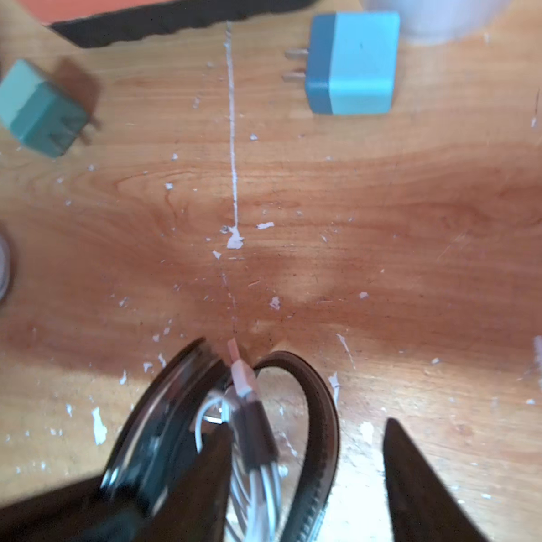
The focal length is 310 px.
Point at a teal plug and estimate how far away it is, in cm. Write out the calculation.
Pixel: (37, 112)
Endpoints: (14, 136), (57, 87)
Size in pixels = sqrt((57 - 14)**2 + (136 - 87)**2) = 65 px
True size ~ 4.0 cm
Distance = focal length * true size / size in pixels = 310 * 4.0 / 65 = 19.1 cm
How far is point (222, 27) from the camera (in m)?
0.20
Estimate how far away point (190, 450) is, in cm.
10.3
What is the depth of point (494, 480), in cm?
14.6
